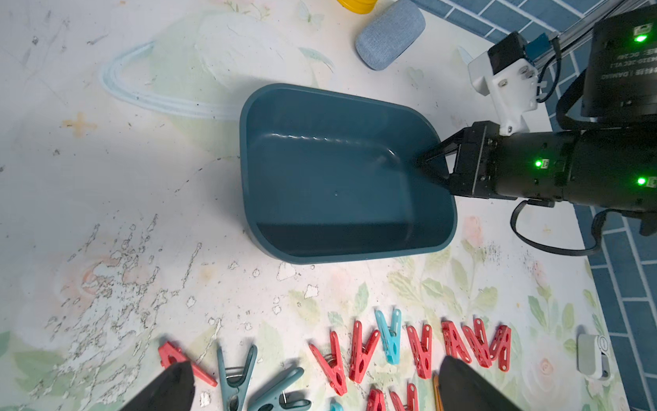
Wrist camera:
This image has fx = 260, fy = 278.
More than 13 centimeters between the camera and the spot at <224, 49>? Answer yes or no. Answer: Yes.
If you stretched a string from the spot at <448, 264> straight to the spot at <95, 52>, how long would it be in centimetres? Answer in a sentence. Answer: It comes to 47 centimeters.
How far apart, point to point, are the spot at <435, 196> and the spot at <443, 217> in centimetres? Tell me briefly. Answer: Straight line: 3 centimeters.
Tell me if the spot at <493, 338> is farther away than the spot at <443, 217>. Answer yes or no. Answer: Yes.
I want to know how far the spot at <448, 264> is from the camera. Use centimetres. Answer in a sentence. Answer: It's 38 centimeters away.
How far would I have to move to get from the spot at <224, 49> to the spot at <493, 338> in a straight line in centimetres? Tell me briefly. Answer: Best guess: 51 centimeters.
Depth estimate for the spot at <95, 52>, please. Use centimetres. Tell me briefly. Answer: Approximately 26 centimeters.
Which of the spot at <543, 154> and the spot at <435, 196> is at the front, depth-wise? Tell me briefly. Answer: Going with the spot at <543, 154>.
